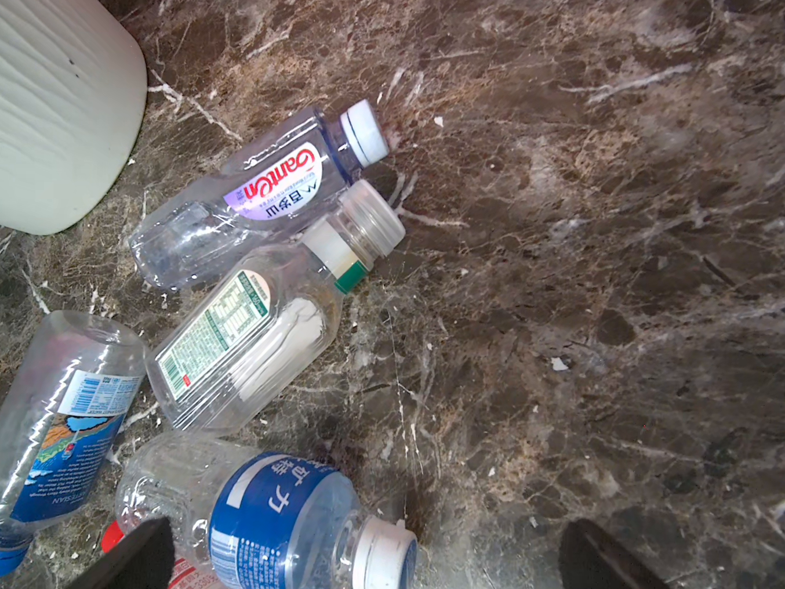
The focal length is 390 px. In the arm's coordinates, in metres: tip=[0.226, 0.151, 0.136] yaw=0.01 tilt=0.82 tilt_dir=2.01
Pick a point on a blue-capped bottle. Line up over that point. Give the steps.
Blue-capped bottle: at (270, 519)
Where the gripper would land: (458, 479)
Offset right in the picture ~ -0.072 m
Offset up in the picture ~ -0.012 m
Picture right, in the arm's axes = (cos(yaw), sin(yaw)) = (cos(0.01), sin(0.01)) = (1.000, 0.010)
Picture up, in the arm's axes = (-sin(yaw), cos(yaw)) = (-0.010, 1.000)
Move = offset right * picture right + offset up * picture up = -0.072 * (1.000, 0.010) + (-0.012) * (-0.010, 1.000) = (-0.072, -0.013) m
Goal = tip + move = (0.226, 0.151) + (-0.072, -0.013) = (0.154, 0.138) m
Distance to move = sqrt((-0.072)**2 + (-0.013)**2) = 0.073 m
Lined up to begin with (within 0.02 m)? 0.073 >= 0.02, so no
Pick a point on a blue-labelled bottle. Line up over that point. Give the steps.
Blue-labelled bottle: at (80, 374)
Where the gripper would land: (458, 479)
Offset right in the picture ~ -0.228 m
Offset up in the picture ~ 0.057 m
Picture right, in the arm's axes = (cos(yaw), sin(yaw)) = (cos(0.01), sin(0.01)) = (1.000, 0.010)
Picture up, in the arm's axes = (-sin(yaw), cos(yaw)) = (-0.010, 1.000)
Move = offset right * picture right + offset up * picture up = -0.228 * (1.000, 0.010) + 0.057 * (-0.010, 1.000) = (-0.229, 0.055) m
Goal = tip + move = (0.226, 0.151) + (-0.229, 0.055) = (-0.003, 0.206) m
Distance to move = sqrt((-0.229)**2 + 0.055**2) = 0.236 m
Lined up to begin with (within 0.02 m)? 0.236 >= 0.02, so no
